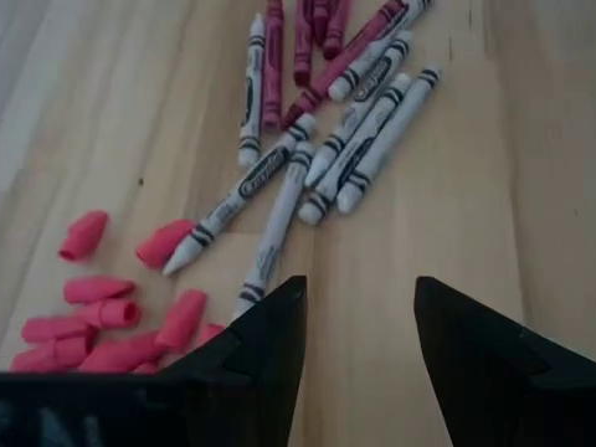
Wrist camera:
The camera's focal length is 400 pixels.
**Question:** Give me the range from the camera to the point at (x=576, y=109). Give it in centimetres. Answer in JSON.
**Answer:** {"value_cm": 16.5}

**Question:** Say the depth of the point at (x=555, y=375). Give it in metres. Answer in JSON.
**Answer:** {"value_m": 0.055}

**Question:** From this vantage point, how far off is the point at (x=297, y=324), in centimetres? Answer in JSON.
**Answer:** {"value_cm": 8.6}

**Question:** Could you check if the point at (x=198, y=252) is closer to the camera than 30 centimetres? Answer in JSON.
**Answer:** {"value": true}

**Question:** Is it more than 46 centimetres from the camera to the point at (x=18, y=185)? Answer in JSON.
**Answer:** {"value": false}

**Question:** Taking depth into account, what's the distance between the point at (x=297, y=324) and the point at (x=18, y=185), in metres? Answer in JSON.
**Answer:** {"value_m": 0.181}

